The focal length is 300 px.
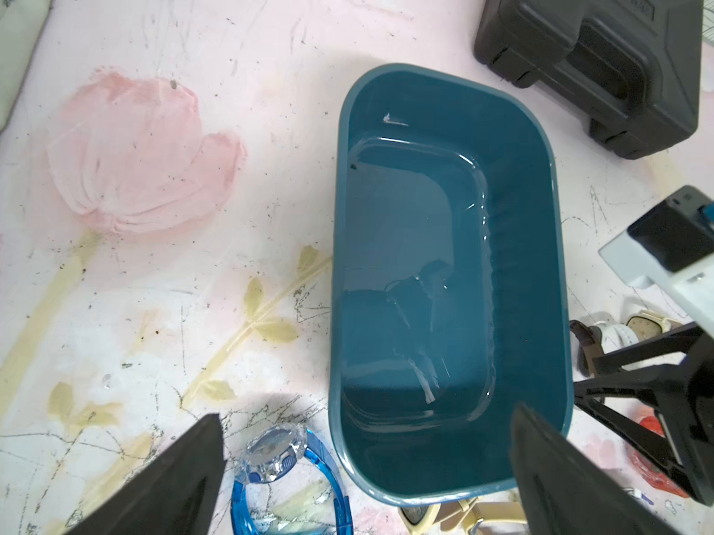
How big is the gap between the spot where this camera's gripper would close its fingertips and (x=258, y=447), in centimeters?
12.1

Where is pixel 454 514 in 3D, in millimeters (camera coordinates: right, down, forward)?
(73, 171, 223)

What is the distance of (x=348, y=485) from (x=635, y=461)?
281 mm

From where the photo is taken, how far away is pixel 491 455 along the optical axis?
0.632 feet

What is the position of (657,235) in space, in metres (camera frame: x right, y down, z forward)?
(0.158, -0.016, 0.150)

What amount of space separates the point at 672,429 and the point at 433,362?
0.14 m

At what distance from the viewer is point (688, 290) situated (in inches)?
5.74

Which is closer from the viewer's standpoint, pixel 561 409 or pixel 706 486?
pixel 706 486

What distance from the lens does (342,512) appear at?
0.653ft

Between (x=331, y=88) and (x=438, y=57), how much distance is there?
0.12 metres

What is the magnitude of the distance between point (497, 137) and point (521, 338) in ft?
0.51

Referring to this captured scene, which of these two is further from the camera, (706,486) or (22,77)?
(22,77)

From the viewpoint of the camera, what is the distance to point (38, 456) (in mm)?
174

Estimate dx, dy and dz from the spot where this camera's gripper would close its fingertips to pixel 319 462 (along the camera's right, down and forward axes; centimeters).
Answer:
(-2.7, 6.3, 9.1)

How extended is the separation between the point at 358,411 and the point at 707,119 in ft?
1.95

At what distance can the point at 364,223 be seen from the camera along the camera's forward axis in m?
0.24

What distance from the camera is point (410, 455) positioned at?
0.20 meters

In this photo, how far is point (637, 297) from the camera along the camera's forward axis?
315 millimetres

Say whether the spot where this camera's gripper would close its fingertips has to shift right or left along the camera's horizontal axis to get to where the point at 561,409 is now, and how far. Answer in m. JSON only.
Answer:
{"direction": "right", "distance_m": 0.133}

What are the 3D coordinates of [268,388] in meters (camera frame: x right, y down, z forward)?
(-0.060, 0.077, 0.209)

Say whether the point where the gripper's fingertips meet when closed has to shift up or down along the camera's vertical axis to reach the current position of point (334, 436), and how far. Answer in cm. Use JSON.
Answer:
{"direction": "down", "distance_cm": 3.2}

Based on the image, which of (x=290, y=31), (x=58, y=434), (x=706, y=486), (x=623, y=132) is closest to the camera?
(x=706, y=486)

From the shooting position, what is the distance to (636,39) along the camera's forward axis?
26.3cm

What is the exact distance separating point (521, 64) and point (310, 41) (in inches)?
7.61

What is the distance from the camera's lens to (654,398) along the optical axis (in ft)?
0.52

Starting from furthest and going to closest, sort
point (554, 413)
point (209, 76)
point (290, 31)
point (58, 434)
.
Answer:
1. point (290, 31)
2. point (209, 76)
3. point (554, 413)
4. point (58, 434)
